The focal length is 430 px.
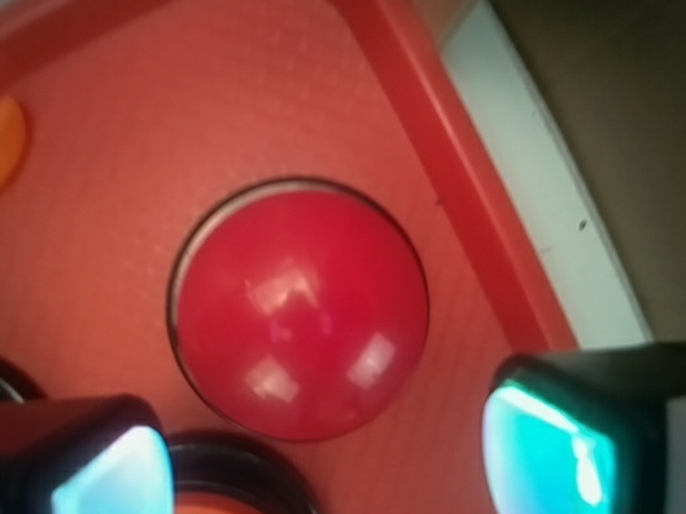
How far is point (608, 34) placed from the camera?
136 mm

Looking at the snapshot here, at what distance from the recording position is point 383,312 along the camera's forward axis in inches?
4.78

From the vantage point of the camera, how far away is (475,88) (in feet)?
0.551

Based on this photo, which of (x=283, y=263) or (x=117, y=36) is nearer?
(x=283, y=263)

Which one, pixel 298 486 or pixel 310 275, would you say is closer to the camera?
pixel 310 275

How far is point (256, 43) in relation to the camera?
6.10 inches

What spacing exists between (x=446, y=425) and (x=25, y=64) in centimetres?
20.3

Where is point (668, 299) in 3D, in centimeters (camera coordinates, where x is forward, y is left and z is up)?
(16.2, -12.8, -1.7)

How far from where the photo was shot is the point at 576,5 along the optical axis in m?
0.141

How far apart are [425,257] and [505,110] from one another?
0.068 meters

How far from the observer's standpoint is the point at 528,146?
0.171 metres

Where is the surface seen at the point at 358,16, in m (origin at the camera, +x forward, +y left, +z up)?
(0.154, -0.006, 0.088)

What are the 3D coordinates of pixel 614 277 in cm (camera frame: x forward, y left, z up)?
(17.6, -11.4, -0.8)

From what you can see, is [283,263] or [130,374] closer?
[283,263]

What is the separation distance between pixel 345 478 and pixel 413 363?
0.205ft

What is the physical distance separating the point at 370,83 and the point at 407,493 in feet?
0.513

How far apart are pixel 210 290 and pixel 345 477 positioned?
9.1 cm

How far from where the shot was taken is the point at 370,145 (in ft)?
0.525

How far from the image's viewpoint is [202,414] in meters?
0.148

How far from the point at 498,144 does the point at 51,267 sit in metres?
0.172

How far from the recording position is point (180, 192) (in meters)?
0.150
